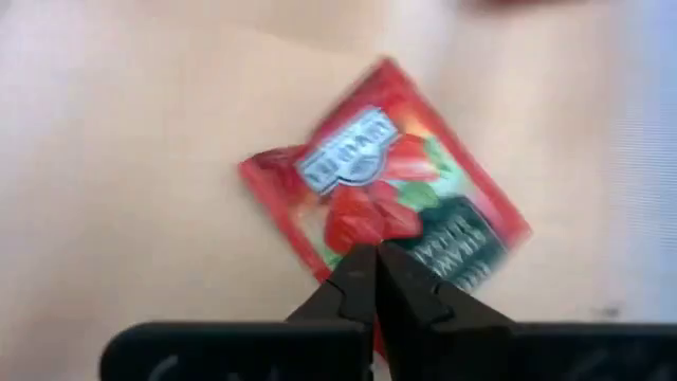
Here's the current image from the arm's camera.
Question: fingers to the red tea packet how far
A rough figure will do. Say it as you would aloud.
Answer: two centimetres

